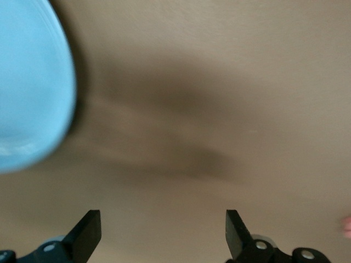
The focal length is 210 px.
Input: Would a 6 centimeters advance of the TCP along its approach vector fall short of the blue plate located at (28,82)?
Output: No
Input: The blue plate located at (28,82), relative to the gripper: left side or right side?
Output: Left
